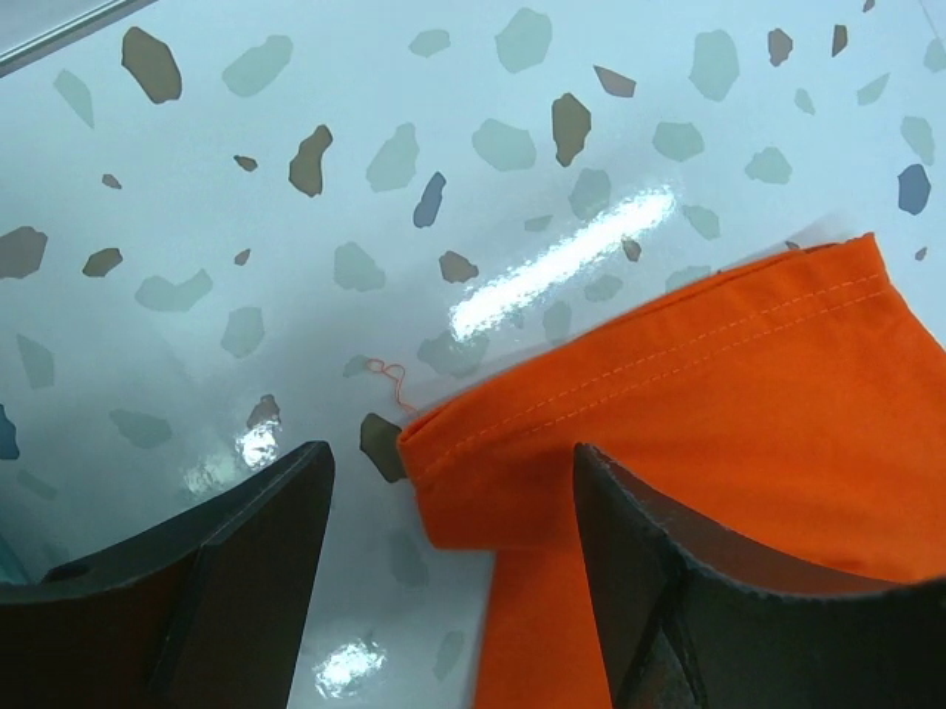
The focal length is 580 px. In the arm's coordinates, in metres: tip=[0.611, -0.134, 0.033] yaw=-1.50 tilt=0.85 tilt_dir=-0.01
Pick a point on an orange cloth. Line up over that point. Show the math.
Orange cloth: pixel (773, 395)
Spot straight below the gripper: (448, 448)
Gap right in the image: about 0.098 m
Gap up in the image: about 0.014 m
Image right, in the arm's axes = (cos(yaw), sin(yaw)) = (cos(-1.50), sin(-1.50)) = (0.071, -0.997)
Image up, in the arm's axes = (-sin(yaw), cos(yaw)) = (0.997, 0.071)
Move = gap right * image right + gap up * image up = 0.098 * (0.071, -0.997) + 0.014 * (0.997, 0.071) = (0.021, -0.097) m
Goal = tip + move = (0.611, -0.134) + (0.021, -0.097) = (0.632, -0.231) m
Distance to move = sqrt(0.021^2 + (-0.097)^2) = 0.099 m
Lined up to begin with (within 0.02 m)? 0.099 >= 0.02, so no
